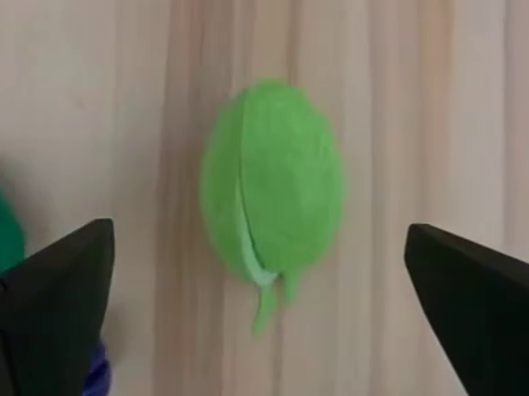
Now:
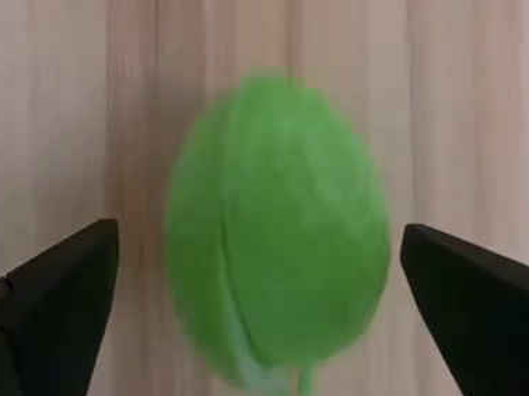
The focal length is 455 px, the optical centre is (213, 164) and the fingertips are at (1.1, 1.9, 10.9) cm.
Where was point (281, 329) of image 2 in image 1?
[276, 243]
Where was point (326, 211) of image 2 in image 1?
[308, 178]
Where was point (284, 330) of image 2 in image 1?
[277, 244]
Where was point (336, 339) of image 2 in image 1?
[309, 255]
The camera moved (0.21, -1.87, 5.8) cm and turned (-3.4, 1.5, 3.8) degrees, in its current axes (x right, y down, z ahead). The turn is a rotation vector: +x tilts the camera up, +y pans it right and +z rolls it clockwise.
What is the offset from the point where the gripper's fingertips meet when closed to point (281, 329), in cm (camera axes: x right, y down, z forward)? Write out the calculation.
In image 1: (276, 243)
Lens distortion: small
With the camera's turn undone = (276, 243) rotated by (3.4, -1.5, -3.8) degrees = (268, 211)
Parallax in y = 211 - 329 = -118 px
Pixels from centre = 211 - 164 = 47 px
Depth = (focal length * move down - pixels from centre * move ahead) / parallax = (455 * (-1.87) - 47 * 5.8) / (-118) = (-850.85 - 272.6) / (-118) = -1123.45 / (-118) = 9.5 cm
Right of the camera = (x - centre x) * depth / focal length = (281 - 213) * 9.5 / 455 = 1.4 cm
Down from the camera = (y - centre y) * depth / focal length = (329 - 164) * 9.5 / 455 = 3.4 cm
Offset = (right, down, depth) - fingertips = (1.4, 3.4, 9.5) - (1.1, 1.9, 10.9) = (0.3, 1.5, -1.4) cm
Between the fingers? maybe
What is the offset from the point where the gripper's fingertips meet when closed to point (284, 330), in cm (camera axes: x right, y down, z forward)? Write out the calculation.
In image 1: (277, 244)
Lens distortion: small
With the camera's turn undone = (277, 244) rotated by (3.4, -1.5, -3.8) degrees = (269, 212)
Parallax in y = 212 - 330 = -118 px
Pixels from centre = 212 - 164 = 48 px
Depth = (focal length * move down - pixels from centre * move ahead) / parallax = (455 * (-1.87) - 48 * 5.8) / (-118) = (-850.85 - 278.4) / (-118) = -1129.25 / (-118) = 9.6 cm
Right of the camera = (x - centre x) * depth / focal length = (284 - 213) * 9.6 / 455 = 1.5 cm
Down from the camera = (y - centre y) * depth / focal length = (330 - 164) * 9.6 / 455 = 3.5 cm
Offset = (right, down, depth) - fingertips = (1.5, 3.5, 9.6) - (1.1, 1.9, 10.9) = (0.4, 1.6, -1.3) cm
Between the fingers? maybe
